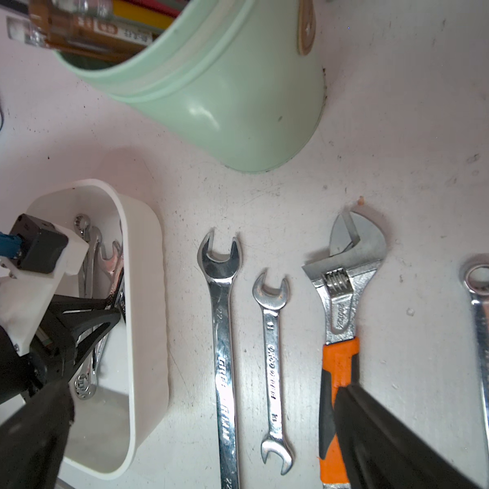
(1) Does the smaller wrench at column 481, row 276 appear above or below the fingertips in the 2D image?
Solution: above
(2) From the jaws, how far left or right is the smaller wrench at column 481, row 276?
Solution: right by 16.8 cm
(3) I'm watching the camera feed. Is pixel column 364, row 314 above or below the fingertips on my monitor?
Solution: above
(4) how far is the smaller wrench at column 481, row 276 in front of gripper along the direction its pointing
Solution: about 8.3 cm
